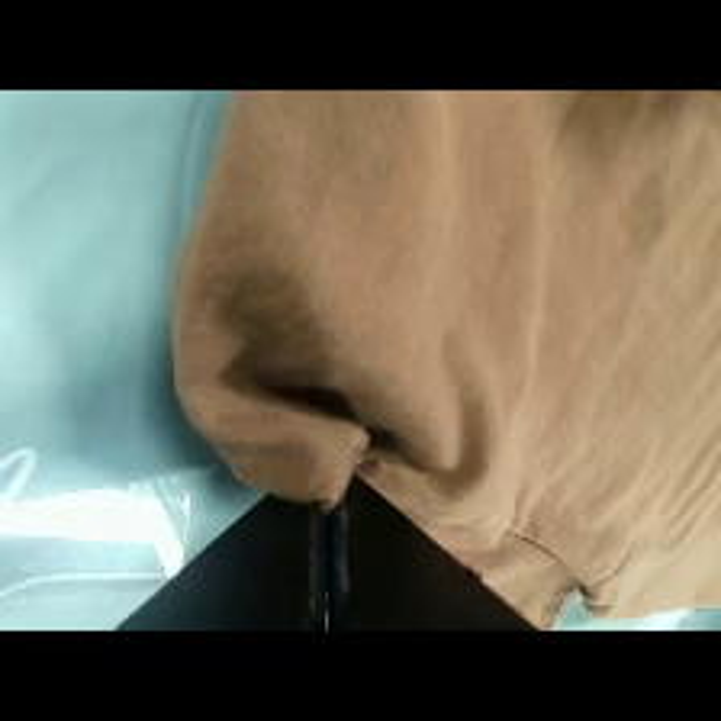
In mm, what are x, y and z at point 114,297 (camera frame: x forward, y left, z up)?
(121, 35, 12)

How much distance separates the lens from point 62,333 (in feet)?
0.393

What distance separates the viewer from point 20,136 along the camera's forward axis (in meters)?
0.102

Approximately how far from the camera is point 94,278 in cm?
11.8

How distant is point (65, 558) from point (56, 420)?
32 millimetres

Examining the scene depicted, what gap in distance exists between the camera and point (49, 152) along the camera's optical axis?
0.105 meters

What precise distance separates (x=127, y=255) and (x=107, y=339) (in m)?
0.014

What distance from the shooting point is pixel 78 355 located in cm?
12.3

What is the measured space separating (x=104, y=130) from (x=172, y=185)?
0.013 metres

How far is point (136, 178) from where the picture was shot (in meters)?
0.114

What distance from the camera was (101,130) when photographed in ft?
0.353

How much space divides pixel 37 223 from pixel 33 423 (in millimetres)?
34

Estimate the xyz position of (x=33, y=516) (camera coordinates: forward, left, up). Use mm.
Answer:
(134, 53, -25)

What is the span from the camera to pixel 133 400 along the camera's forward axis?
132mm

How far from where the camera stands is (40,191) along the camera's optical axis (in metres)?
0.107

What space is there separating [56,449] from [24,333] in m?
0.023

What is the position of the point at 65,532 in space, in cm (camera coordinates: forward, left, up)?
(14.0, 4.9, -2.9)
